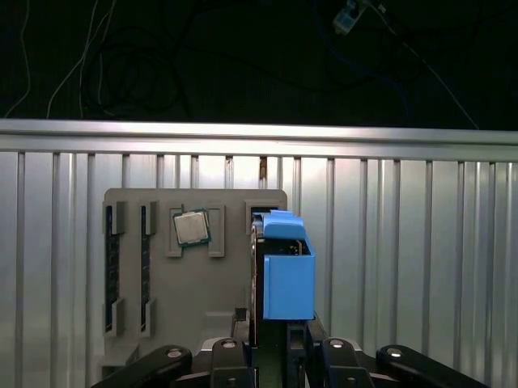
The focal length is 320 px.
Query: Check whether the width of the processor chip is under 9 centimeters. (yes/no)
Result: yes
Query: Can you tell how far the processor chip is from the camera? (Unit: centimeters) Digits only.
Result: 35.2
